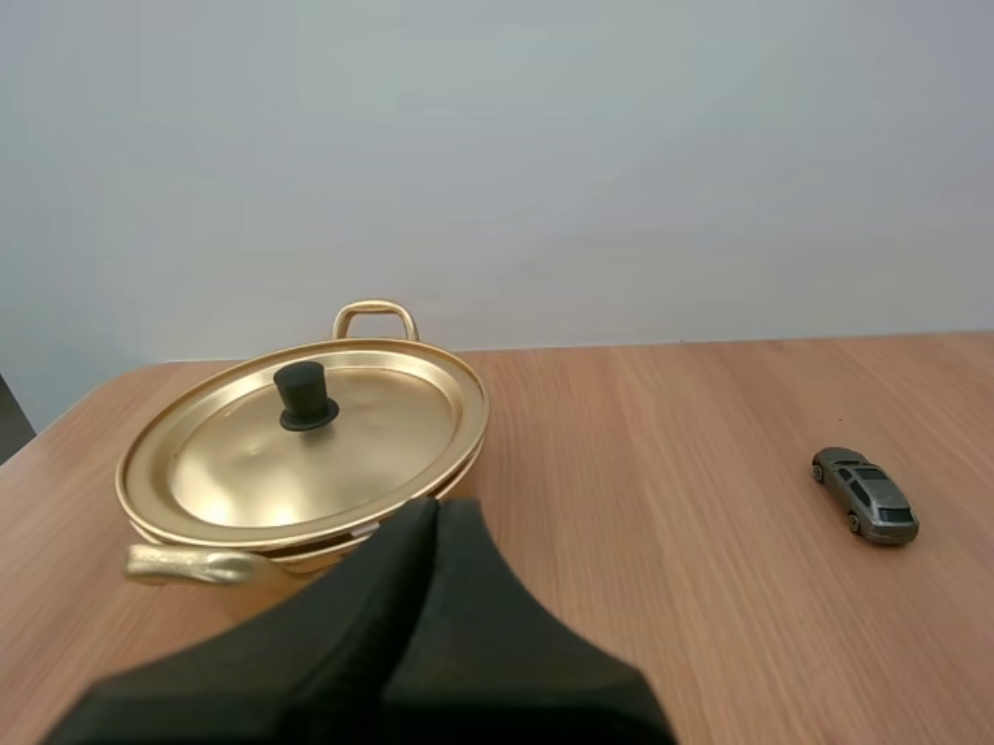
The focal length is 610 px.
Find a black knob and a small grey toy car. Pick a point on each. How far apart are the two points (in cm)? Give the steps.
Black knob: pixel (308, 410), depth ≈ 27.6 cm
Small grey toy car: pixel (878, 508), depth ≈ 29.1 cm
Difference in the image plane ≈ 27.6 cm
Depth difference = 29.1 - 27.6 = 1.5 cm
Total distance = √(difference in the image plane² + depth difference²) = √(27.6² + 1.5²) = 27.6 cm
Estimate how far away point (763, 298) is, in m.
0.478
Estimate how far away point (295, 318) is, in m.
0.495
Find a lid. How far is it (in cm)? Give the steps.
Position in the image: (308, 441)
Opposite edges: (142, 529), (461, 361)
Apparent size = √((461 - 142)² + (529 - 361)²) = 361 px
Actual size ≈ 16.6 cm
Depth = focal length × actual size / apparent size = 610 × 16.6 / 361 = 28.0 cm
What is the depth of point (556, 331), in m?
0.496
